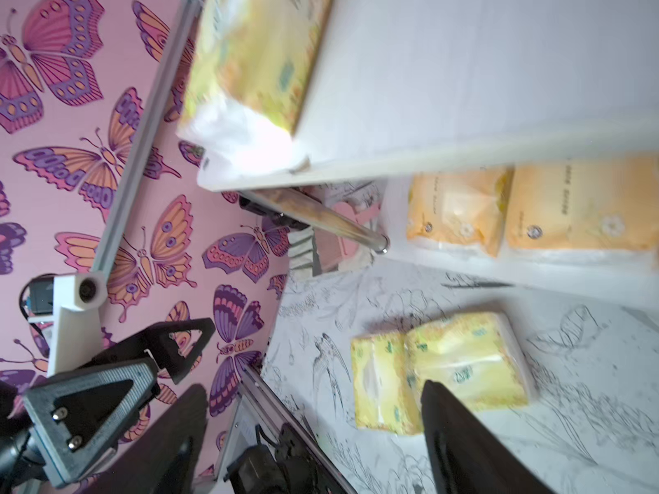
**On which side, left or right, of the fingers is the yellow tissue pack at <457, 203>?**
right

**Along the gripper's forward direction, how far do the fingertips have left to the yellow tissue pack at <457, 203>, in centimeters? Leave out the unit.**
24.1

